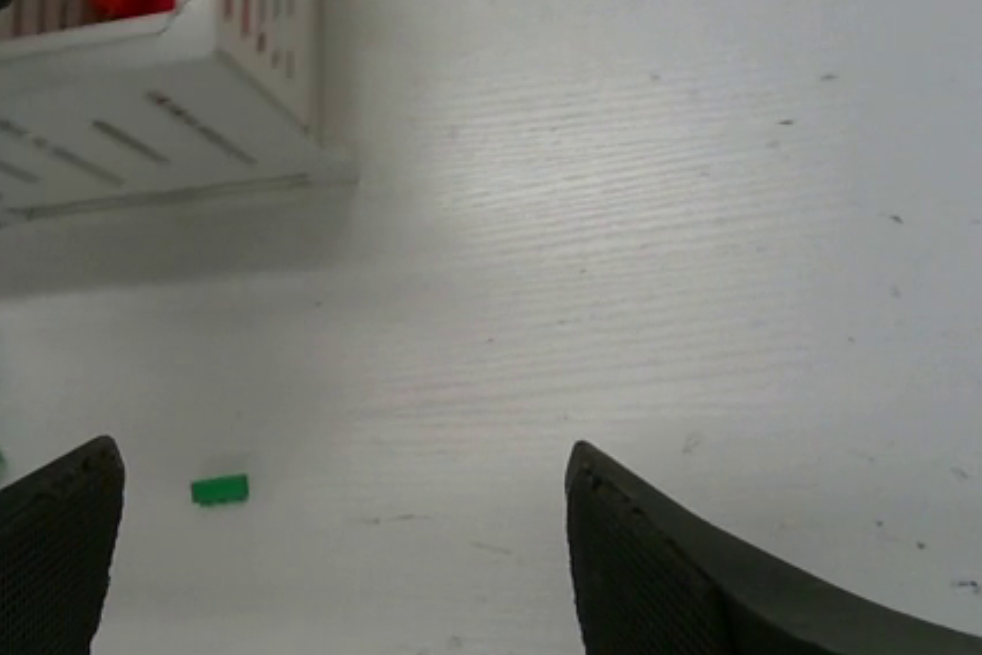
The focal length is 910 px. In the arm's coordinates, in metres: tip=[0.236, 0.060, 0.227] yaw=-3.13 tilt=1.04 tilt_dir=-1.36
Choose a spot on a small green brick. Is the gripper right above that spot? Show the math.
Small green brick: at (222, 490)
Spot straight below the gripper: (543, 467)
Error right in the picture ≈ -0.136 m
Error up in the picture ≈ -0.011 m
Picture right, in the arm's axes = (cos(yaw), sin(yaw)) = (cos(-3.13), sin(-3.13)) = (-1.000, -0.012)
Picture up, in the arm's axes = (-sin(yaw), cos(yaw)) = (0.012, -1.000)
Move = error right × picture right + error up × picture up = -0.136 × (-1.000, -0.012) + (-0.011) × (0.012, -1.000) = (0.136, 0.013) m
Goal = tip + move = (0.236, 0.060) + (0.136, 0.013) = (0.372, 0.073) m
Length of the move = √(0.136² + 0.013²) = 0.137 m
Lined up (within 0.02 m)? 0.137 ≥ 0.02, so no
